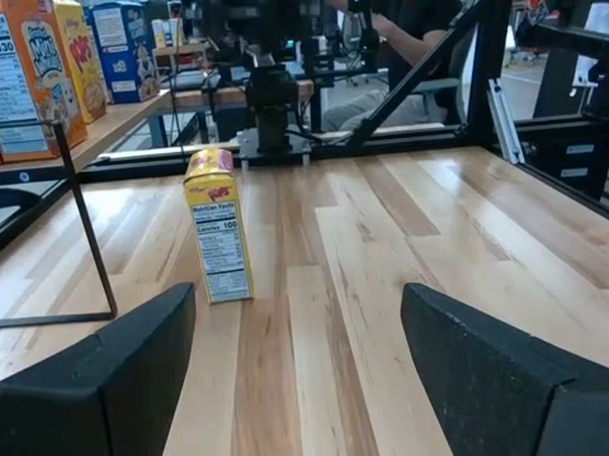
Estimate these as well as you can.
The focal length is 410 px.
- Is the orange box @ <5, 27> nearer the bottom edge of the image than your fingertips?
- No.
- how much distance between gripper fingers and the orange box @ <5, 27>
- 30.4 cm away.
